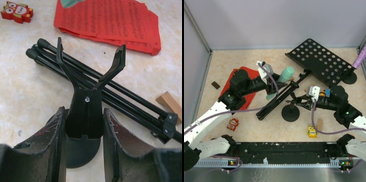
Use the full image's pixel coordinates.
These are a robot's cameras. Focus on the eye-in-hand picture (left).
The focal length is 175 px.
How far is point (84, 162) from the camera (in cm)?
31.2
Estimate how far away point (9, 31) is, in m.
0.426
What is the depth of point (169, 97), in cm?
40.1
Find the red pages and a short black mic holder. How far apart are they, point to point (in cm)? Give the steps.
Red pages: at (110, 22), depth ≈ 51.5 cm
Short black mic holder: at (87, 93), depth ≈ 14.0 cm
Gap in the image plane ≈ 20.6 cm
Depth gap = 51.5 − 14.0 = 37.5 cm
Total distance = √(gap in the image plane² + depth gap²) = √(20.6² + 37.5²) = 42.8 cm
